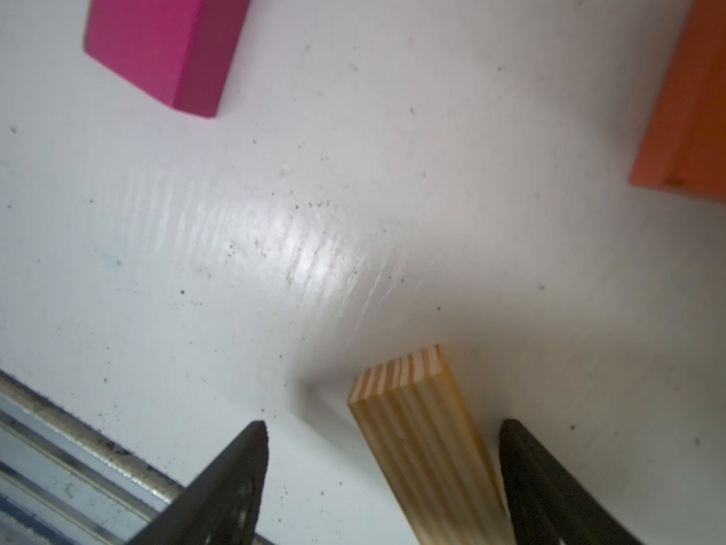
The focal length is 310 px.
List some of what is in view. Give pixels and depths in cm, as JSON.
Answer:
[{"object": "plain wood block", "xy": [428, 438], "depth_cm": 8.7}]

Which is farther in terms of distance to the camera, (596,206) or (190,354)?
(190,354)

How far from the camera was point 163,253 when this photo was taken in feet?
0.348

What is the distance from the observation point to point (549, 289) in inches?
3.30

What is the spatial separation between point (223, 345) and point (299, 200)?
0.056m

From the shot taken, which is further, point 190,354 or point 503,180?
point 190,354

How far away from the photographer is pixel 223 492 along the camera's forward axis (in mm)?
75

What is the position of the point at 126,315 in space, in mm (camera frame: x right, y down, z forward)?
(-85, 14, 116)

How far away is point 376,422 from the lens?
0.090 meters

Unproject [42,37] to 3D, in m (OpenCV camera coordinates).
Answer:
(-0.095, -0.065, 0.096)

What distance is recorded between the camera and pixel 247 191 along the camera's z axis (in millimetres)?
95

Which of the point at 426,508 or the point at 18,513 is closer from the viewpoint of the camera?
the point at 426,508

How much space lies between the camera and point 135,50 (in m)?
0.080

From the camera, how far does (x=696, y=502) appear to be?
89mm

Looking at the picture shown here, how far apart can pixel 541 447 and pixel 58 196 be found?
169mm

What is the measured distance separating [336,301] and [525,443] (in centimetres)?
6.6

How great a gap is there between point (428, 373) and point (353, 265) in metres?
0.036

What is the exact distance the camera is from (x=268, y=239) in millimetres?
97
